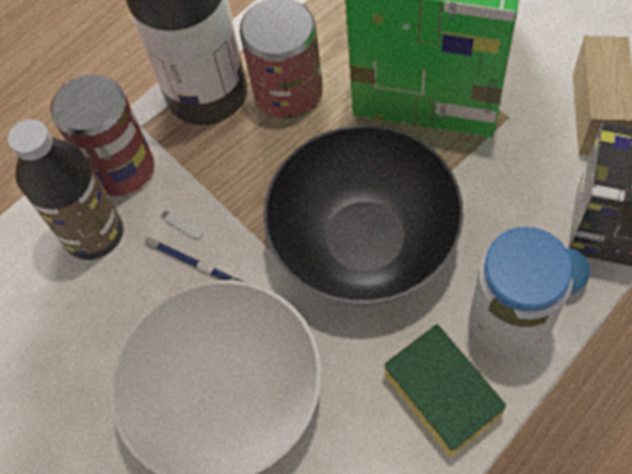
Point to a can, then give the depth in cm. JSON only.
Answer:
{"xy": [282, 57], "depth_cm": 83.6}

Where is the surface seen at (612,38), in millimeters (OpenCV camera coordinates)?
(297, -199, 868)

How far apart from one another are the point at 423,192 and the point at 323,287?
0.14 metres

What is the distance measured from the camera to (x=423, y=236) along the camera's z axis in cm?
85.2

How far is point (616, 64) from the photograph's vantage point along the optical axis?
2.802 feet

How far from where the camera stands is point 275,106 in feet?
2.99

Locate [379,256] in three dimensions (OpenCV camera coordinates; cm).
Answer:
(6.1, 1.9, 85.4)

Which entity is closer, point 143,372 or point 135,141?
point 143,372

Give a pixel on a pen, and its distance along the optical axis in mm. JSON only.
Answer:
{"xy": [189, 260], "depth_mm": 863}

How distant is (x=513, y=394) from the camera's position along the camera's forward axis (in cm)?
79.2

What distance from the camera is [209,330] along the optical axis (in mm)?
826

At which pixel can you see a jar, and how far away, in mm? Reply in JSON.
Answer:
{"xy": [520, 291], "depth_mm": 697}

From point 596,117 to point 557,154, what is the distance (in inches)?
2.86

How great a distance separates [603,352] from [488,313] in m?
0.82

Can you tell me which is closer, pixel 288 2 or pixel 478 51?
pixel 478 51

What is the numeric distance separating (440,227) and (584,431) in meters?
0.74

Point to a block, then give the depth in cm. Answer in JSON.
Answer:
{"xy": [603, 87], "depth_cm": 84.3}

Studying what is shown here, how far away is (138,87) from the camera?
5.818ft

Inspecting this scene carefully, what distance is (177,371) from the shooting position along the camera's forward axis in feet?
2.69

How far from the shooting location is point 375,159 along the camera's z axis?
875 millimetres
